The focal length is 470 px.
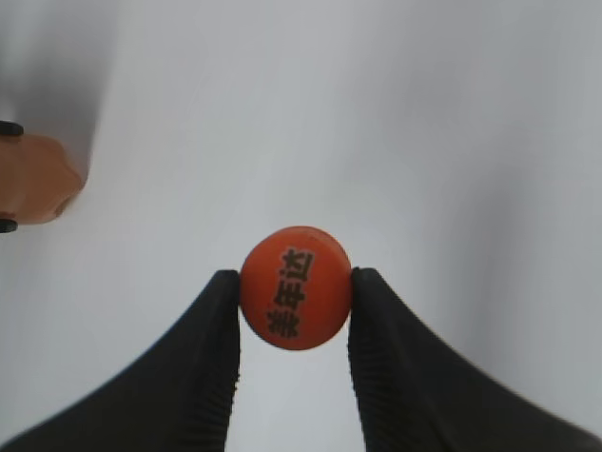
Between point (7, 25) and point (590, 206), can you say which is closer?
point (590, 206)

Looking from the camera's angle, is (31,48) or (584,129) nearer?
(584,129)

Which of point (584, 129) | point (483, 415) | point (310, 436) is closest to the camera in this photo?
point (483, 415)

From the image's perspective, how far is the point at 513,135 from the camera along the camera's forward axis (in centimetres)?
29.7

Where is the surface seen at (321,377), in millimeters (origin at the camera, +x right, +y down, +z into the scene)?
(14, 101, 318)

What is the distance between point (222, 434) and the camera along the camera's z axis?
9.7 cm

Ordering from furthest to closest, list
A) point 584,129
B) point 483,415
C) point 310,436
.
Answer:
point 310,436, point 584,129, point 483,415

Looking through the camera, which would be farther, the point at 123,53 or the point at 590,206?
the point at 123,53

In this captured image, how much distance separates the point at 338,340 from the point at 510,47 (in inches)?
8.66

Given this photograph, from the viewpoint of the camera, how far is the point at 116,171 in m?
0.331

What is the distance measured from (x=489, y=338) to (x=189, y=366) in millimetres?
268

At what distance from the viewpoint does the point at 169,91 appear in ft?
1.063

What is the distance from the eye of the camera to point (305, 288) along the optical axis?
11.3 centimetres

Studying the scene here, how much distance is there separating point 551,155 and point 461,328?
0.405 feet

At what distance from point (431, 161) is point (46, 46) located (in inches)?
11.16

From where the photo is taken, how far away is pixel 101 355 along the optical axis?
0.337 meters

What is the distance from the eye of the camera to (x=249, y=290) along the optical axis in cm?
11.5

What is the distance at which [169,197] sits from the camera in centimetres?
32.7

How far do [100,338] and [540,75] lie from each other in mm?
344

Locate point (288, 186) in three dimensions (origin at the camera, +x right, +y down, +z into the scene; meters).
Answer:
(-0.008, -0.027, 0.316)

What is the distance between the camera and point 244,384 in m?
0.325

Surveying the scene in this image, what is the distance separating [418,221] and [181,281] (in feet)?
0.549

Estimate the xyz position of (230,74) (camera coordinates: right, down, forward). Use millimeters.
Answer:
(-48, -104, 318)
